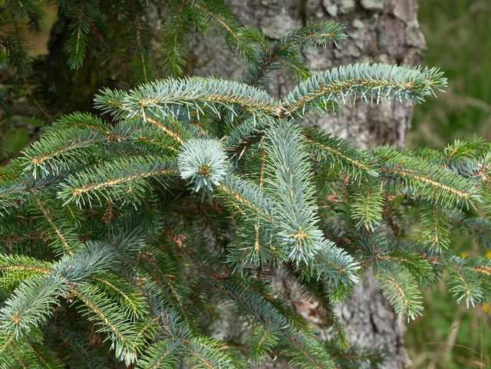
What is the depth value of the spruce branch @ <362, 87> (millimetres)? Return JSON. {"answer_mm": 480}
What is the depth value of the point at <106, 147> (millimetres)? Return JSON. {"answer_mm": 549}
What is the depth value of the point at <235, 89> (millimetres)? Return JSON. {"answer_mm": 498}
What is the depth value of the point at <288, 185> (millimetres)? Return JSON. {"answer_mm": 471}
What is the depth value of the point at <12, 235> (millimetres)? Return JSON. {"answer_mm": 557}
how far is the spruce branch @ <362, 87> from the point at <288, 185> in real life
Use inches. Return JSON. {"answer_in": 4.3}
